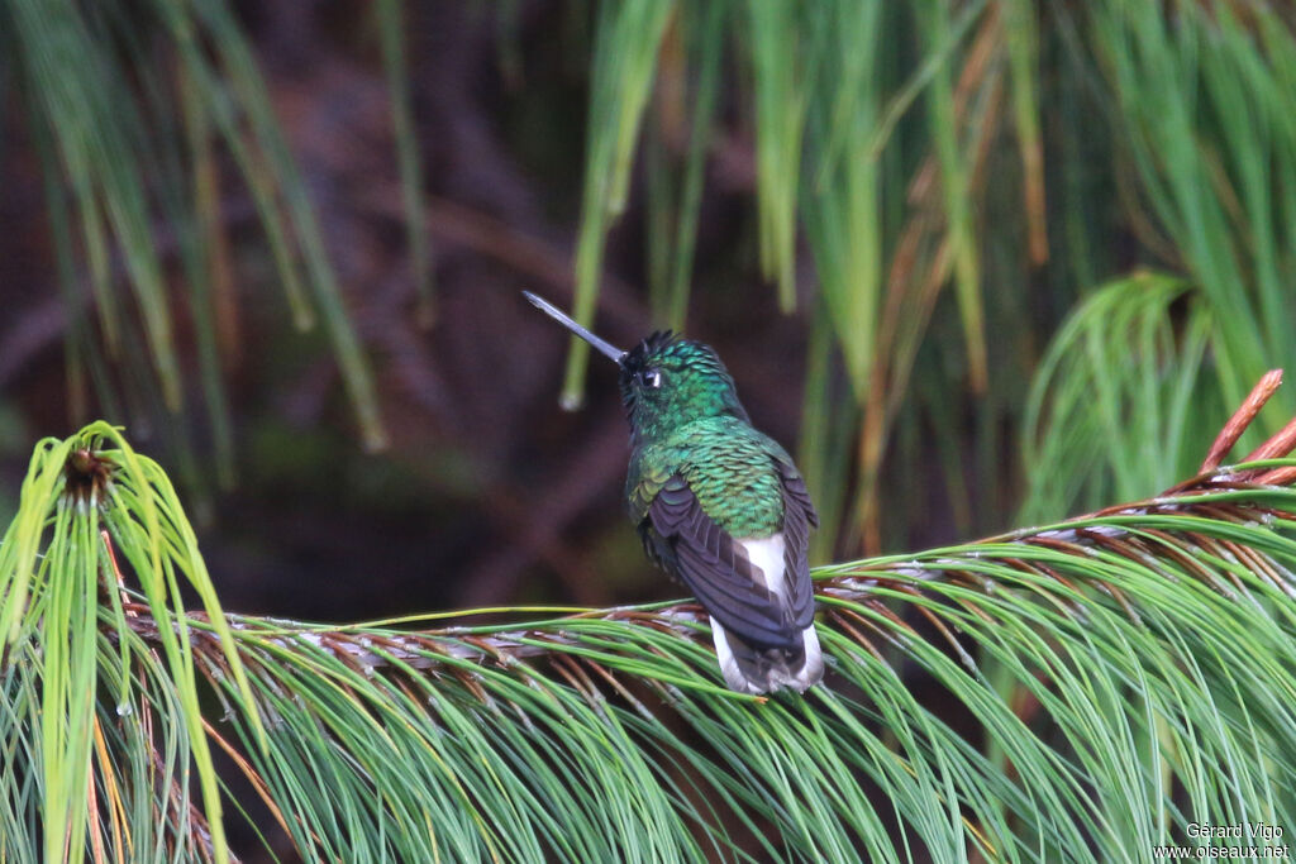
Which is closer: pixel [1214, 631], the hummingbird at [716, 505]? Answer: pixel [1214, 631]
Estimate depth: pixel [1219, 117]. Answer in millimetres. No need to be exact. Just the number. Answer: 540
Let me know the depth of pixel [661, 377]. Answer in millimetres. No need to be exact. Just the number. Answer: 556
Tell me how far into the scene pixel [1202, 89] sits, measured from the camera. Answer in millimetres. No need to be exact. Just the number. Answer: 548
distance from pixel [1214, 631] to the hummingbird at [716, 505]? Answer in millimetres. No need to be exact. Just the number. Answer: 157
